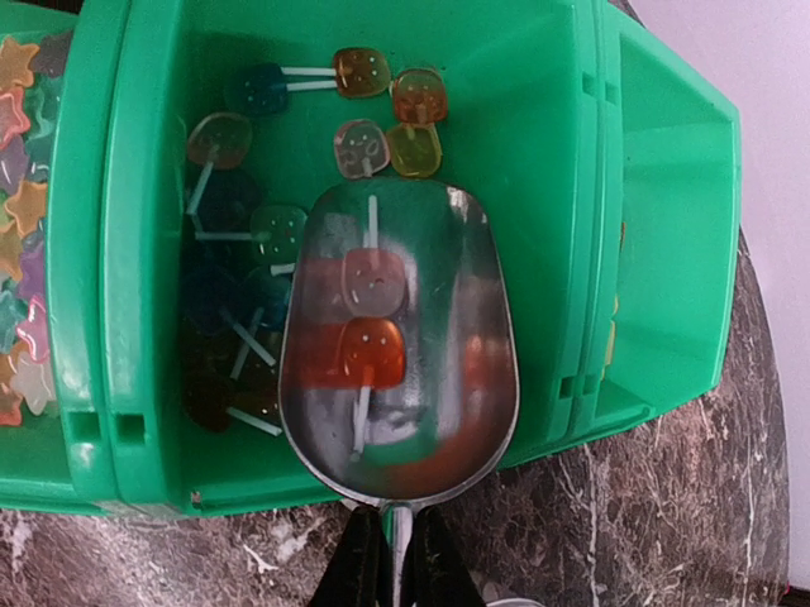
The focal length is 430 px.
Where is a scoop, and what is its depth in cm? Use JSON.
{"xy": [439, 429], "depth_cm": 10.3}
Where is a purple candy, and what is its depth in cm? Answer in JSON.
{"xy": [32, 259], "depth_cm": 11.4}
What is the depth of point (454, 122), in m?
0.159
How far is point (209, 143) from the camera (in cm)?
12.9
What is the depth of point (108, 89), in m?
0.061
